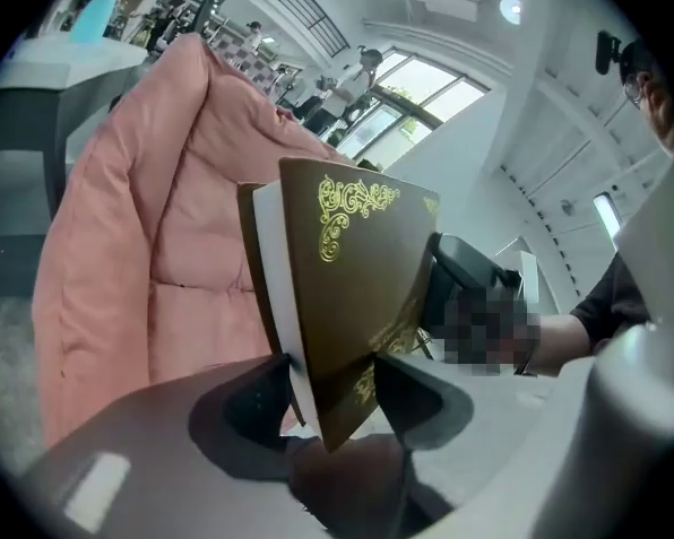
Q: Work out which of the point at (432, 157) and the point at (379, 132) is closer to the camera. Reply in plain English.
A: That would be the point at (432, 157).
Q: Work out which of the point at (241, 138) and the point at (312, 140) is closer to the camera. Reply in plain English.
A: That would be the point at (241, 138).
Q: Work out which of the point at (486, 236) and the point at (379, 163) is closer to the camera. Reply in plain English.
A: That would be the point at (486, 236).
Q: What's the range from the camera to the point at (439, 164) (metres)? Reply in plain English.
A: I'd say 2.57 metres.
